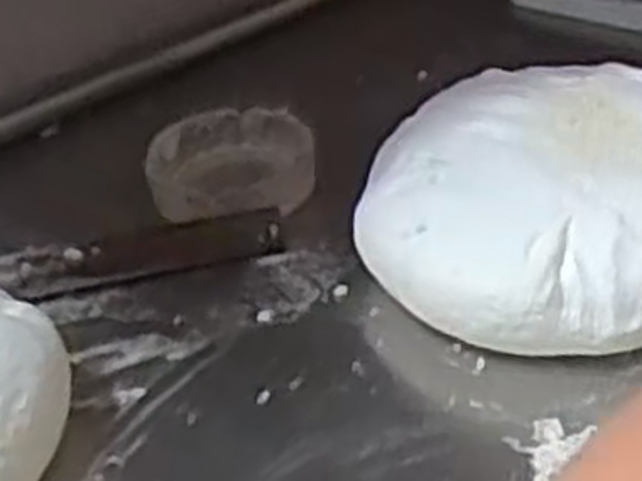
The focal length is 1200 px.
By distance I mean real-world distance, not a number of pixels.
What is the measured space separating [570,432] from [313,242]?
22.2 cm

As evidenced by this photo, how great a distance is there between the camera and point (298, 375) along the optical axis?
64.2 centimetres

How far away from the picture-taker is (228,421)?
2.057 ft

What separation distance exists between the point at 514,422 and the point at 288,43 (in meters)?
0.461

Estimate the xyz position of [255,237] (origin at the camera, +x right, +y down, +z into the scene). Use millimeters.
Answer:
(-38, -2, 736)

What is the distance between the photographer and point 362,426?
0.606m

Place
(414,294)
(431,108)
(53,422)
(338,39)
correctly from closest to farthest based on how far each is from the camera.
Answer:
(53,422) → (414,294) → (431,108) → (338,39)

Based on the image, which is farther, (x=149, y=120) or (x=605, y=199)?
(x=149, y=120)

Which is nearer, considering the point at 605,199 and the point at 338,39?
the point at 605,199

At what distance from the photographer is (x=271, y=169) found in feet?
2.638

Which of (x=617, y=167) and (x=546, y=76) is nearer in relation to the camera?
(x=617, y=167)

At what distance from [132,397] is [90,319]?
73 millimetres

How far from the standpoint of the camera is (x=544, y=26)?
99.6 centimetres

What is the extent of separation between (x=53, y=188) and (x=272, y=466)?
35.9cm

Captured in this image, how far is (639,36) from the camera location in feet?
3.086

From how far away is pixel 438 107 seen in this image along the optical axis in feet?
2.384

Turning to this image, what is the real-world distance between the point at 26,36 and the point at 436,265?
588mm

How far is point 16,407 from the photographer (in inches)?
21.91

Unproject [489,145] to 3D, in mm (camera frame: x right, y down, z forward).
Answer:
(97, -55, 687)

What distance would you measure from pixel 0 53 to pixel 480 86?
514mm

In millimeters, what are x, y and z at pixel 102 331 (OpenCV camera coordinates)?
(-119, 50, 697)

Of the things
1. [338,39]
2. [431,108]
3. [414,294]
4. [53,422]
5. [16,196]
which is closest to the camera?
[53,422]

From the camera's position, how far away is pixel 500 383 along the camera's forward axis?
0.625 meters
